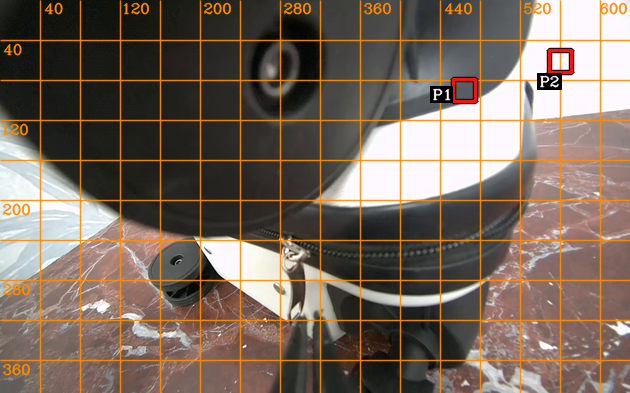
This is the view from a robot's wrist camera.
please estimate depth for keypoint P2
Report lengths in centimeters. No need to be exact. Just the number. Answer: 40
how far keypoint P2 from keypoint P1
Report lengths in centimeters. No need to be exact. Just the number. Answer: 57
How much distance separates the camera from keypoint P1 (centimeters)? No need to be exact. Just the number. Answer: 6
